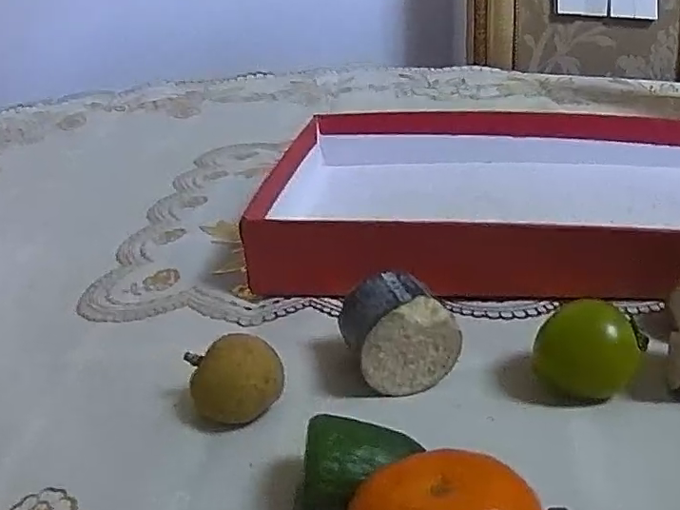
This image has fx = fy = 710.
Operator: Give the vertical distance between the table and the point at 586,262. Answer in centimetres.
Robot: about 1.9cm
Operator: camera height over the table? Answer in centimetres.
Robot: about 13.7cm
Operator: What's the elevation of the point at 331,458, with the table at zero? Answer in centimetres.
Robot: about 2.3cm
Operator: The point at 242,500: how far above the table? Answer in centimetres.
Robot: about 0.0cm
